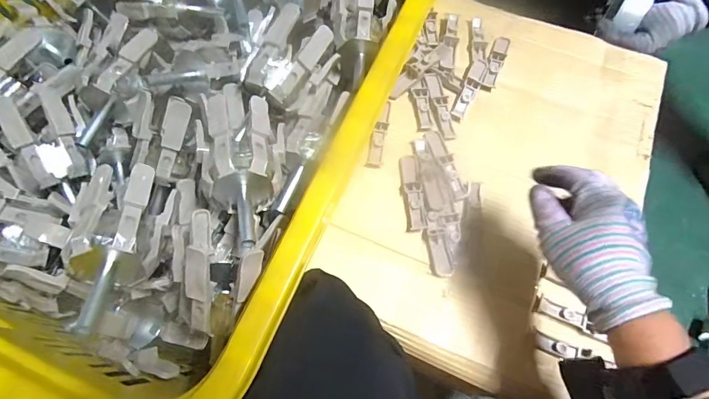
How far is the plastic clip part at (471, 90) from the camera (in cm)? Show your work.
Edges: (482, 60), (455, 120)
Actual size ≈ 9.0 cm
Apparent size = √((482 − 455)² + (120 − 60)²) = 66 px
Focal length ≈ 400 px
Depth = focal length × actual size ÷ apparent size = 400 × 9.0 ÷ 66 = 54.5 cm
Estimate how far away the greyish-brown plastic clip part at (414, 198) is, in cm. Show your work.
Edges: (406, 155), (418, 231)
Actual size ≈ 9.1 cm
Apparent size = √((418 − 406)² + (231 − 155)²) = 77 px
Depth = focal length × actual size ÷ apparent size = 400 × 9.1 ÷ 77 = 47.3 cm
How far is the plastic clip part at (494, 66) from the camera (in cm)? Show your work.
Edges: (504, 37), (484, 88)
Actual size ≈ 7.8 cm
Apparent size = √((504 − 484)² + (88 − 37)²) = 55 px
Depth = focal length × actual size ÷ apparent size = 400 × 7.8 ÷ 55 = 56.7 cm
